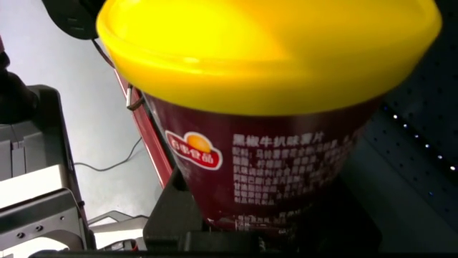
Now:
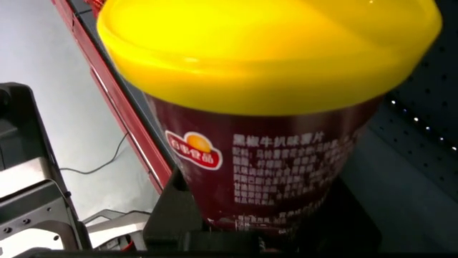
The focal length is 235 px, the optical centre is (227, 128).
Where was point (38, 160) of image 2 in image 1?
[57, 167]
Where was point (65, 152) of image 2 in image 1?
[82, 147]
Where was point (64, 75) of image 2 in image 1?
[89, 72]
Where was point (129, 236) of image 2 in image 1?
[134, 241]
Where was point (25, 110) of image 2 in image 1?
[51, 114]
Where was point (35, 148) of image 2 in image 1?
[56, 154]
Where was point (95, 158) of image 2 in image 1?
[110, 157]
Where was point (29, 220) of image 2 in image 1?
[42, 227]
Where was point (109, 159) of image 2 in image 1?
[123, 159]
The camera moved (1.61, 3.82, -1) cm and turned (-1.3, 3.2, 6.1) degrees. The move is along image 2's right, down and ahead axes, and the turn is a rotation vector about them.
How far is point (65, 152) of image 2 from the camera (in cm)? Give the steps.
Same point in image 1: (82, 147)
Lens distortion: small
Corrected for the turn = (82, 147) rotated by (1.3, -3.2, -6.1) degrees = (66, 159)
Parallax in y = 159 - 152 = 7 px, too small to triangulate
Depth by eye ≈ 128.8 cm
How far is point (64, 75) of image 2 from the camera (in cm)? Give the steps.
Same point in image 1: (89, 72)
Lens distortion: small
Corrected for the turn = (89, 72) rotated by (1.3, -3.2, -6.1) degrees = (64, 81)
Parallax in y = 81 - 75 = 6 px, too small to triangulate
Depth by eye ≈ 151.1 cm
